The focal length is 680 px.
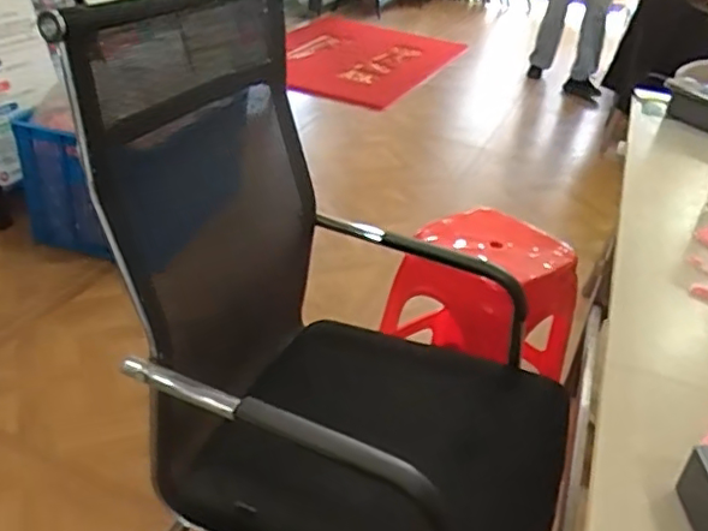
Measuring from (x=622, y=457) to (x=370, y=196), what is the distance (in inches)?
75.42

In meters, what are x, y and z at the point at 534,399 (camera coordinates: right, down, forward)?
(0.269, 0.200, 1.017)

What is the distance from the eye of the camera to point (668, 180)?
3.639ft

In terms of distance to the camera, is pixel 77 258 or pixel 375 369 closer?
pixel 375 369

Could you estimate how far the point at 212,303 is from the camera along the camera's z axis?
1.83 metres

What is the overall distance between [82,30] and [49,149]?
53.39 inches

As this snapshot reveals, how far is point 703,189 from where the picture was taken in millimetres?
1064

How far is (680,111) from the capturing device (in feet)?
4.43

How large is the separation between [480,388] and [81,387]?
1015 mm

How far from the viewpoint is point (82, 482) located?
52.92 inches

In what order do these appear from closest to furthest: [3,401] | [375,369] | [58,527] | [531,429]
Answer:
[531,429]
[375,369]
[58,527]
[3,401]

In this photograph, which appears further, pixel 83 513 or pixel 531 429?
pixel 83 513

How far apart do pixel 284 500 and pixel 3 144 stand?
178.3 cm

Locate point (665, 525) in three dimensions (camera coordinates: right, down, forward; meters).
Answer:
(0.245, 0.205, 0.534)

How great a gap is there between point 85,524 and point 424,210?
5.235ft

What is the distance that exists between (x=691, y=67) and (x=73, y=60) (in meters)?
1.44

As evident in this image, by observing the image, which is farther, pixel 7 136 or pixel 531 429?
pixel 7 136

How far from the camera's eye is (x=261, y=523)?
2.797 ft

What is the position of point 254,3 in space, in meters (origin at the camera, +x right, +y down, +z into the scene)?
(-0.141, -0.369, 0.976)

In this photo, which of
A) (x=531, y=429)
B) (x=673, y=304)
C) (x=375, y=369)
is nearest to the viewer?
(x=673, y=304)

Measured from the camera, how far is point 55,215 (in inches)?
80.82

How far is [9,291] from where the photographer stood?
6.208 feet

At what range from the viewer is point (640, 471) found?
56.7 centimetres
